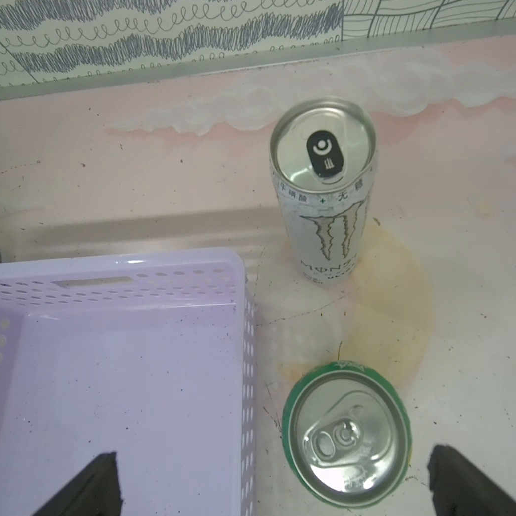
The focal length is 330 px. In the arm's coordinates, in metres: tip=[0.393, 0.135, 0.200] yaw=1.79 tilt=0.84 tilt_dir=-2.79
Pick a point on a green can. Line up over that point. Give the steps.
Green can: pixel (348, 440)
Spot straight below the gripper: (296, 448)
Offset right in the picture ~ 0.024 m
Offset up in the picture ~ 0.004 m
Picture right, in the arm's axes = (cos(yaw), sin(yaw)) = (cos(1.79), sin(1.79)) = (-0.217, 0.976)
Picture up, in the arm's axes = (-sin(yaw), cos(yaw)) = (-0.976, -0.217)
Move = offset right * picture right + offset up * picture up = 0.024 * (-0.217, 0.976) + 0.004 * (-0.976, -0.217) = (-0.009, 0.023) m
Goal = tip + move = (0.393, 0.135) + (-0.009, 0.023) = (0.384, 0.158) m
Distance to move = sqrt((-0.009)**2 + 0.023**2) = 0.025 m
Lined up before the move (within 0.02 m)? 0.025 >= 0.02, so no
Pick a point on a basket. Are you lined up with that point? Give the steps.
Basket: pixel (79, 357)
Spot straight below the gripper: (296, 448)
Offset right in the picture ~ -0.213 m
Offset up in the picture ~ 0.061 m
Picture right, in the arm's axes = (cos(yaw), sin(yaw)) = (cos(1.79), sin(1.79)) = (-0.217, 0.976)
Picture up, in the arm's axes = (-sin(yaw), cos(yaw)) = (-0.976, -0.217)
Move = offset right * picture right + offset up * picture up = -0.213 * (-0.217, 0.976) + 0.061 * (-0.976, -0.217) = (-0.013, -0.221) m
Goal = tip + move = (0.393, 0.135) + (-0.013, -0.221) = (0.380, -0.086) m
Distance to move = sqrt((-0.013)**2 + (-0.221)**2) = 0.221 m
Lined up (within 0.02 m)? 0.221 >= 0.02, so no
